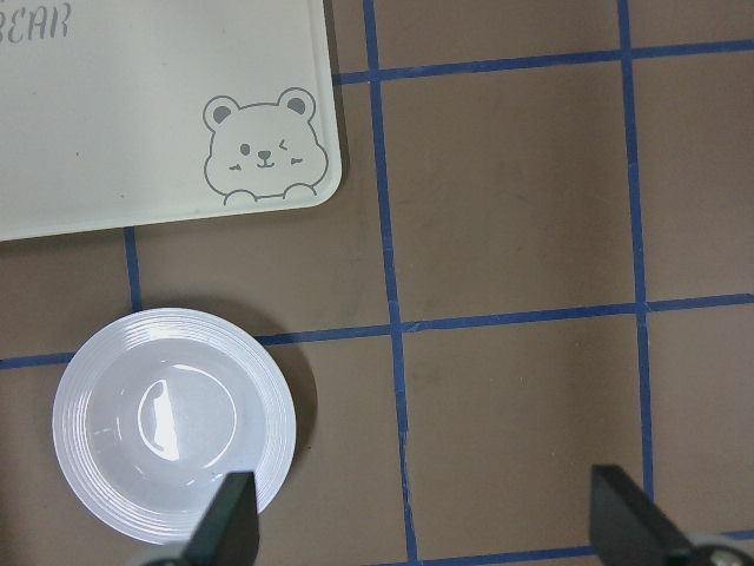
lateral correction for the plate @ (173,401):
left
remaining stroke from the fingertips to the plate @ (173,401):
35.8 cm
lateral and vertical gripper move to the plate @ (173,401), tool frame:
left 21.1 cm, then down 9.6 cm
